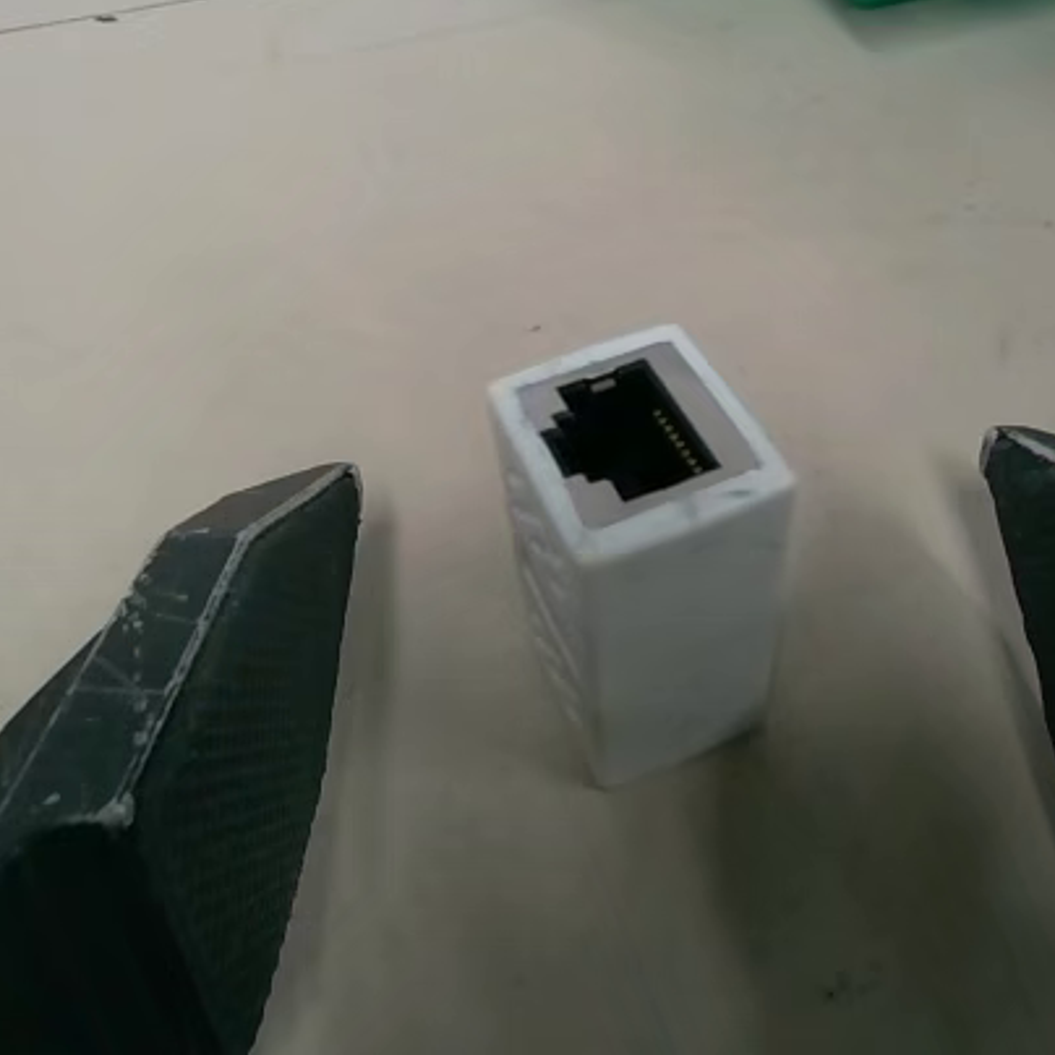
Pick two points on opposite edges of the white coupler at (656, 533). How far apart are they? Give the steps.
Real span ~ 3.8 cm
Endpoints: (603, 342), (715, 745)
Span in the image = sqrt((715 - 603)**2 + (745 - 342)**2) = 418 px
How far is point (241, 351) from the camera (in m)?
0.135
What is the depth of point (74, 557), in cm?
11.3
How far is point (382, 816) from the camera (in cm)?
9.2
